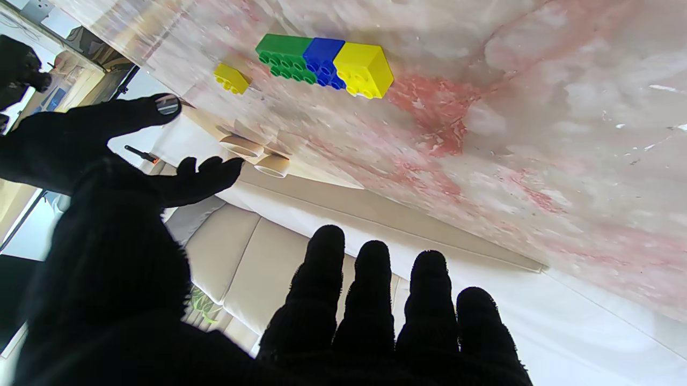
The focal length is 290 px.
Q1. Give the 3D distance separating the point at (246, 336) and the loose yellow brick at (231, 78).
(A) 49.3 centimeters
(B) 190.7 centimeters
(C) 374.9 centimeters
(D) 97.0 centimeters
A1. (A)

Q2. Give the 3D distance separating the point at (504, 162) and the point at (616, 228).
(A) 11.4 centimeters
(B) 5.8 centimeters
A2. (A)

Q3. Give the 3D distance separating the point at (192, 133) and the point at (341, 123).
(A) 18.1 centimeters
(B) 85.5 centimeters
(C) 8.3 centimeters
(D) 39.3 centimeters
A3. (B)

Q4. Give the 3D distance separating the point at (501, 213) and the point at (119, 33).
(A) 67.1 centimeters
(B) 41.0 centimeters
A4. (A)

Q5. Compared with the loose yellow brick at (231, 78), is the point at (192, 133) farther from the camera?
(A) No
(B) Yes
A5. (B)

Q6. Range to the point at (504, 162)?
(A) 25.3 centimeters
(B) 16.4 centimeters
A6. (A)

